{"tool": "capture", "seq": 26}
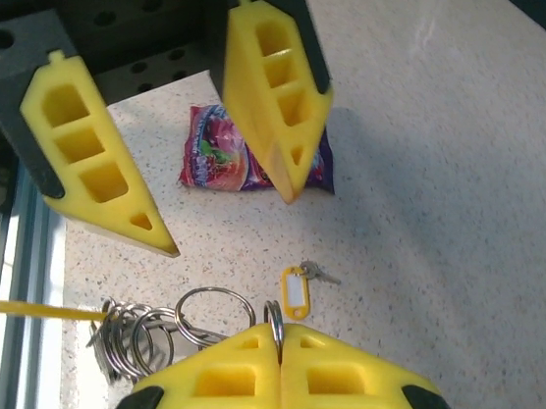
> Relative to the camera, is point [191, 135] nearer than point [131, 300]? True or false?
false
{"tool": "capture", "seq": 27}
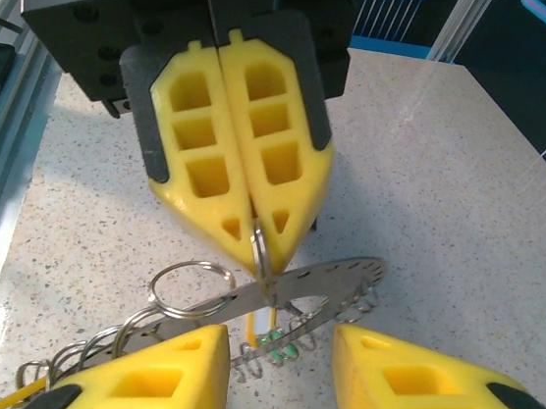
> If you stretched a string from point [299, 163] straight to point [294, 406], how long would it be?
23.8 cm
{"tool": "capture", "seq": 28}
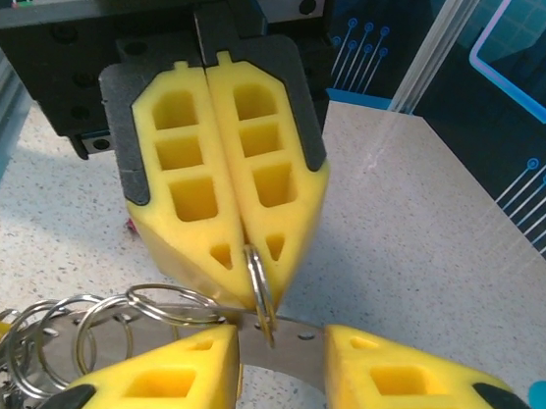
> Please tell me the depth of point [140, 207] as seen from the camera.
9.1 cm
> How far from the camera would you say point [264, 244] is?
9.3 cm
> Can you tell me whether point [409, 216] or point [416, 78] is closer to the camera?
point [409, 216]
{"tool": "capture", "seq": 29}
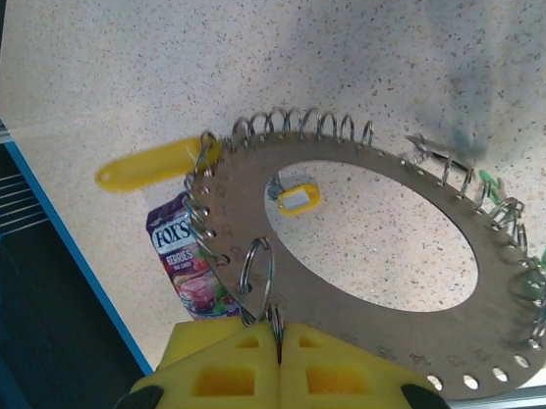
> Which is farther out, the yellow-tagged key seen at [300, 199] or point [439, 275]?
the yellow-tagged key seen at [300, 199]
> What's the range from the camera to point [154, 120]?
44.3 cm
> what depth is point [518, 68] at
21.8 cm
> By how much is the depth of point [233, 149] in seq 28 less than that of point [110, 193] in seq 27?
26.9 cm
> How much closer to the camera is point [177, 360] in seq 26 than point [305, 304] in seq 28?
6.8 cm
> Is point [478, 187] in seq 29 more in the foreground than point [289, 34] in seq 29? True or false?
true
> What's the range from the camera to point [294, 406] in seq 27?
28.3 cm
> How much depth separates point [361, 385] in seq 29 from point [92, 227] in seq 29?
57.4 cm
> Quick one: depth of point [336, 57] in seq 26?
54.3 cm
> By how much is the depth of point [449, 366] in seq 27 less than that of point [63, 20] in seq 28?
3.2 cm
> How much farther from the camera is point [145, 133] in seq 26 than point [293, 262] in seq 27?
9.0 cm
